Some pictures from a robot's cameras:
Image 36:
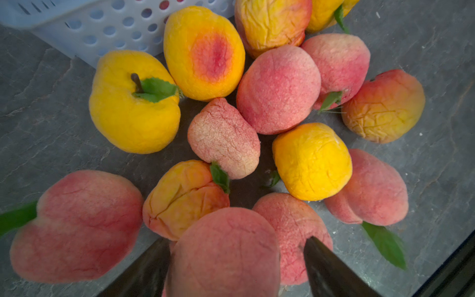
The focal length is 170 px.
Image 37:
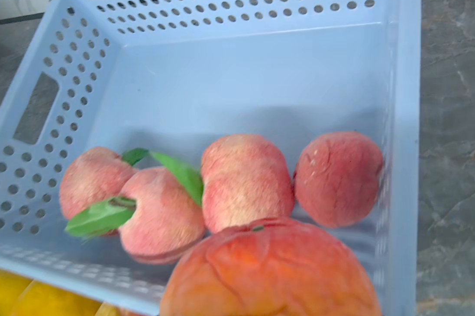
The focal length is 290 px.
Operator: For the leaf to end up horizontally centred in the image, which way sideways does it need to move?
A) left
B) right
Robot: B
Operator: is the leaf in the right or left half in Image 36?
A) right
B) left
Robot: A
